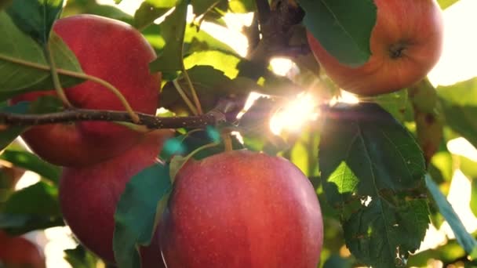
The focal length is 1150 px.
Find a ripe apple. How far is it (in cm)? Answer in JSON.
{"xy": [111, 67], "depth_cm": 55.8}
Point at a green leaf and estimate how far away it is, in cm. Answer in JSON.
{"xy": [202, 86], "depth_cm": 59.7}
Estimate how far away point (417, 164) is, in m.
0.595
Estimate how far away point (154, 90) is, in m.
0.580
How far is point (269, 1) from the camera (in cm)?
60.2
